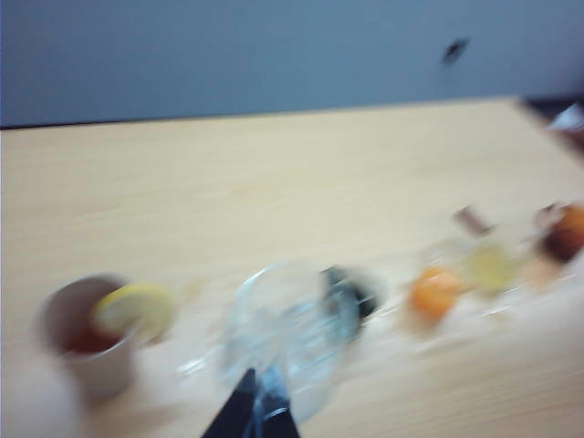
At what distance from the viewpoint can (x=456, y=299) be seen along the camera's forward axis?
45.9 centimetres

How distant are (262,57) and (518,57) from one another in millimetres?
1546

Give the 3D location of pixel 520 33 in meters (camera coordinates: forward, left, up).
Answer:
(2.272, -1.206, 1.022)

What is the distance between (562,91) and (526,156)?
248.9 cm

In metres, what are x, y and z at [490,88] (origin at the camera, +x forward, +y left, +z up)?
(2.507, -1.147, 0.795)

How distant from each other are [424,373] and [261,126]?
1.542 ft

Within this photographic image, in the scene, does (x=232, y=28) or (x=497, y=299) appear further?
(x=232, y=28)

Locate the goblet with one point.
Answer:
(287,333)

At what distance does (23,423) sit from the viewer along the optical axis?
345 millimetres

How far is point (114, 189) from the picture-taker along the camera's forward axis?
557mm

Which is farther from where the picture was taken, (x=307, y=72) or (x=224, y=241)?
(x=307, y=72)

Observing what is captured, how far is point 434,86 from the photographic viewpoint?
92.41 inches

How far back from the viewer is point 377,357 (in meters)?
0.437

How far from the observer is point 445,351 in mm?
453

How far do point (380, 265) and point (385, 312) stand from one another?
68 millimetres

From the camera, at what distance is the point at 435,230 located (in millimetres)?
587

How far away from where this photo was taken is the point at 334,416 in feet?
1.273

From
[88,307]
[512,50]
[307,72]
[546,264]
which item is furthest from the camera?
[512,50]
